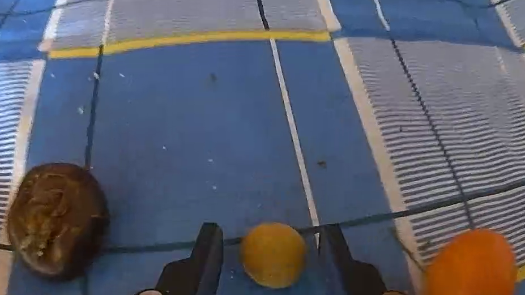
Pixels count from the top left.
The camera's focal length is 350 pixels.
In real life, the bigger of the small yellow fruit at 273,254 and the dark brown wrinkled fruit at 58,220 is the dark brown wrinkled fruit.
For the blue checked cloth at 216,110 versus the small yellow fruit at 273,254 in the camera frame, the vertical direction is up.
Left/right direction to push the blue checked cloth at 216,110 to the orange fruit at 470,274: right.
